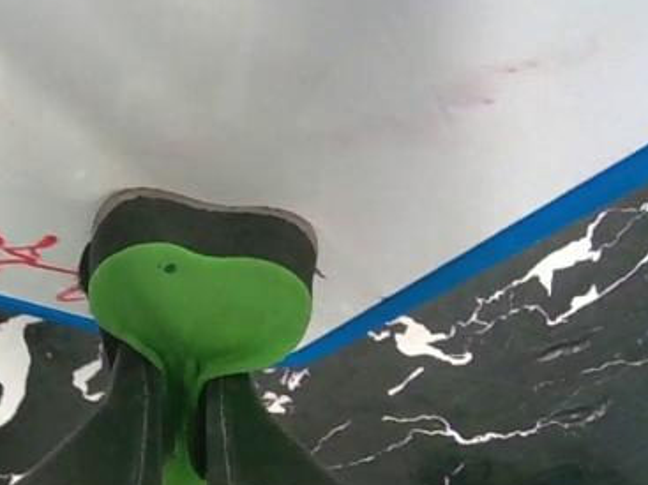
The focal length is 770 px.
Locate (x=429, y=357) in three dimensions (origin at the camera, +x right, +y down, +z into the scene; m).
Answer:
(0.026, 0.029, 0.200)

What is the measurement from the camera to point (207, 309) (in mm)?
115

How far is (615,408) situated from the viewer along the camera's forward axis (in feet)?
0.695

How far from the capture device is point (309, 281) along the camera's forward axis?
11.8 cm

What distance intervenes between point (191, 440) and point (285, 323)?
0.023m

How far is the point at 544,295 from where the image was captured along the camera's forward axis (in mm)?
196

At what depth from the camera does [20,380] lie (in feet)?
0.625

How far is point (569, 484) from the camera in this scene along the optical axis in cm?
22.1

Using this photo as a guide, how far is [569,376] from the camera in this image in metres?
0.206

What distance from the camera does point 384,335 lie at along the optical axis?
0.642 feet

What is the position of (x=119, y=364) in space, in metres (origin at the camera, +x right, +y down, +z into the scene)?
(-0.034, 0.020, 0.121)

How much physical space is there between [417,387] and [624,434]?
2.28 inches

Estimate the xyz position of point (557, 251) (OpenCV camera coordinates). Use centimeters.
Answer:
(5.4, 0.2, 19.1)

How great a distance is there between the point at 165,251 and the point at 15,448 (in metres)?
0.122

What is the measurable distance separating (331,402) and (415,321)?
31 mm

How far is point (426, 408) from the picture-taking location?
0.206 m
